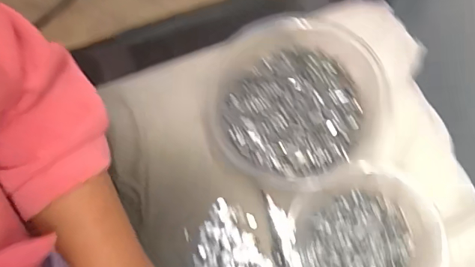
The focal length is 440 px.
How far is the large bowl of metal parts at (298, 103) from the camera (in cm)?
37.7
